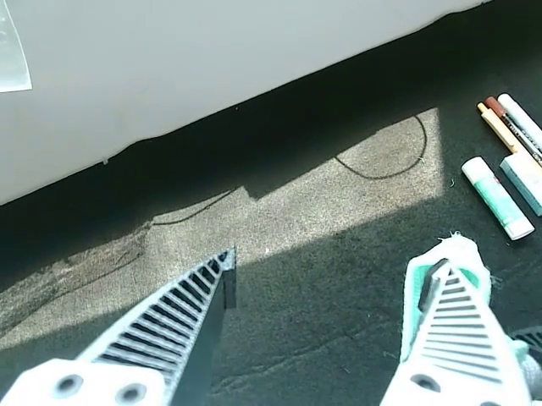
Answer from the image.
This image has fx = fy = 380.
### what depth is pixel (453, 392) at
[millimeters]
~74 millimeters

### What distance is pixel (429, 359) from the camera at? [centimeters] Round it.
~8 centimeters

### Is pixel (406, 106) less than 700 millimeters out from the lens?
Yes

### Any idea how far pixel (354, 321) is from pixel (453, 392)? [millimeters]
~280 millimeters

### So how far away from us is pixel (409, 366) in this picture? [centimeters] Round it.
~8 centimeters

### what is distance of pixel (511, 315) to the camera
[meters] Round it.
~0.32 meters

